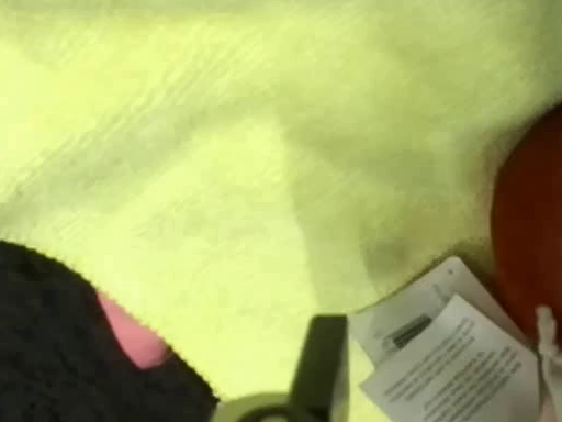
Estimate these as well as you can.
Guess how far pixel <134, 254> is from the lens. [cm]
19.8

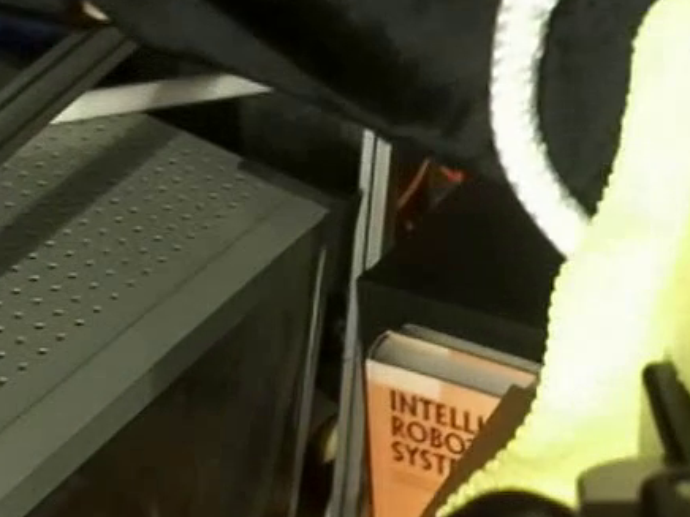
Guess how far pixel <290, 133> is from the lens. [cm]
151.1

